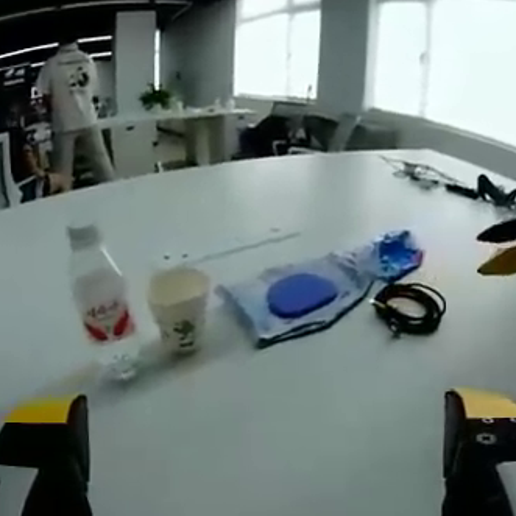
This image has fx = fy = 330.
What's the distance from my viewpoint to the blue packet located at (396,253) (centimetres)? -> 56.6 centimetres.
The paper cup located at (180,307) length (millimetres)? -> 97 millimetres.
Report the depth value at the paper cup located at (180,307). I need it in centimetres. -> 32.5 centimetres.
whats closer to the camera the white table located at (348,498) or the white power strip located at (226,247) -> The white table.
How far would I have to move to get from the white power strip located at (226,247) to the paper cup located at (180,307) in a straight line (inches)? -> 11.2 inches.
